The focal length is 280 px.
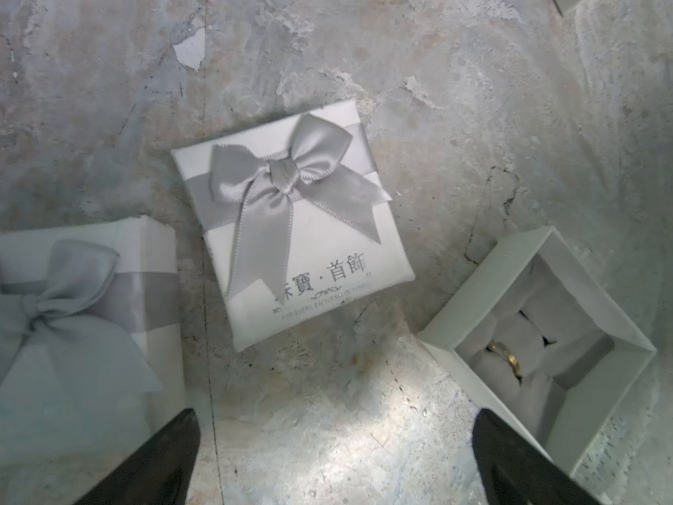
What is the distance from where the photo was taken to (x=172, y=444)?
0.078 meters

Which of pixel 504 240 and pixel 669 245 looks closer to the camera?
pixel 504 240

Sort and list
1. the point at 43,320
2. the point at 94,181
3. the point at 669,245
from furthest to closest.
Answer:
the point at 669,245
the point at 94,181
the point at 43,320

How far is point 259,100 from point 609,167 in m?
0.209

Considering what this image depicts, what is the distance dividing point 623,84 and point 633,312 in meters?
0.134

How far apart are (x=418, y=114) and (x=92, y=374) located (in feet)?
0.584

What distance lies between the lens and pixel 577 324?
0.479ft

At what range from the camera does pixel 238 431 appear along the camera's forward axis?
13.2 cm

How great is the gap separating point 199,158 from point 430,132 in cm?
12.1

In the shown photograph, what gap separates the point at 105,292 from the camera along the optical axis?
9.3 cm

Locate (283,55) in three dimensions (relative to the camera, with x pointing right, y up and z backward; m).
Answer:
(-0.028, 0.098, -0.152)

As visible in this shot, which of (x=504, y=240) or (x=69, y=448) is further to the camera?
(x=504, y=240)

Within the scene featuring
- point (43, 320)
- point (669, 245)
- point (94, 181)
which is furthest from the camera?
point (669, 245)

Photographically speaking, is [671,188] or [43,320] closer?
[43,320]

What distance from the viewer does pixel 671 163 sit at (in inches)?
7.10

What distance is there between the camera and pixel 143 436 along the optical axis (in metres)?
0.092

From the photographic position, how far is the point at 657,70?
186mm

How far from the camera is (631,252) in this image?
171 millimetres

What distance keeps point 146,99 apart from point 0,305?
0.101 meters

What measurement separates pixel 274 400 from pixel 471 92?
19.0cm

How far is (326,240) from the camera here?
10.7cm

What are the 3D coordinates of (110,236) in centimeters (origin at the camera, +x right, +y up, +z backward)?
(-7.7, 0.5, -9.6)

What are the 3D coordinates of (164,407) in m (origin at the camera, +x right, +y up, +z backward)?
(-0.062, -0.052, -0.101)
